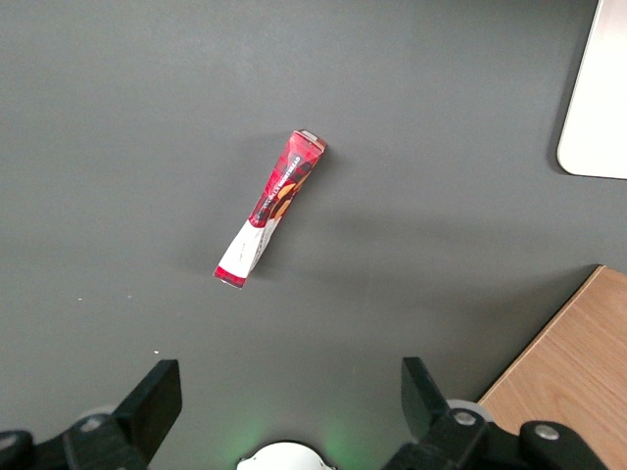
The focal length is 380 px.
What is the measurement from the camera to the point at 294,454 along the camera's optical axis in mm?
679

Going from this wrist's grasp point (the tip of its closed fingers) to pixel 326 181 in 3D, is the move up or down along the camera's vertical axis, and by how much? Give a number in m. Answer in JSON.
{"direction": "up", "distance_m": 0.136}

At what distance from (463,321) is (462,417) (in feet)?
1.83

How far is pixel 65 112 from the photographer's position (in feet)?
1.70

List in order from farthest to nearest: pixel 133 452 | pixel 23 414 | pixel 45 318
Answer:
1. pixel 23 414
2. pixel 45 318
3. pixel 133 452

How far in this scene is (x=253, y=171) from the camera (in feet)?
1.78

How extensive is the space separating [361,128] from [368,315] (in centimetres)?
29.1

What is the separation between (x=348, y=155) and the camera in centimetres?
53.4

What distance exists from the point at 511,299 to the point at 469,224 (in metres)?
0.15

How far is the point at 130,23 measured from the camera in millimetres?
483

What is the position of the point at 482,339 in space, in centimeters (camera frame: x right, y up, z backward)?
(27.4, -16.4, -62.5)

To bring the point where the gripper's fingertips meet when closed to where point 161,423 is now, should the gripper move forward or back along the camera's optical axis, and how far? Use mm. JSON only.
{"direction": "back", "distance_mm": 33}

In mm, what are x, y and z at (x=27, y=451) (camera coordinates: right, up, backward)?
(-73, -54, -97)

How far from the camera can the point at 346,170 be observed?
0.54 meters

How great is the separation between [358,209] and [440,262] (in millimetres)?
155

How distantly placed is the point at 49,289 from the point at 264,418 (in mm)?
419

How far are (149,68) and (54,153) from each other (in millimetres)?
187

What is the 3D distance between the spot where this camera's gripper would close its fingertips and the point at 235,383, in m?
0.55

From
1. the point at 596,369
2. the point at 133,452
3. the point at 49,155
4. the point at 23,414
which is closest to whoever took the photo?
the point at 133,452

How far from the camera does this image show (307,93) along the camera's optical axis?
0.51 m

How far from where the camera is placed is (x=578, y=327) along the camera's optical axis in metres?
0.55

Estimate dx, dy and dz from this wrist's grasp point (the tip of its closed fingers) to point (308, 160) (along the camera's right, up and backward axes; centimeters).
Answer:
(0.3, 14.5, -27.6)

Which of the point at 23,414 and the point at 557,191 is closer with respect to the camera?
the point at 557,191

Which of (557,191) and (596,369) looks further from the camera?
(557,191)

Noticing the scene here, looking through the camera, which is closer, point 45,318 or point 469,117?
point 469,117

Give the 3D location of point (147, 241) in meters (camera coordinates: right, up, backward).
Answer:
(-0.257, -0.002, -0.577)

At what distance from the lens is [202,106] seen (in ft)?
1.69
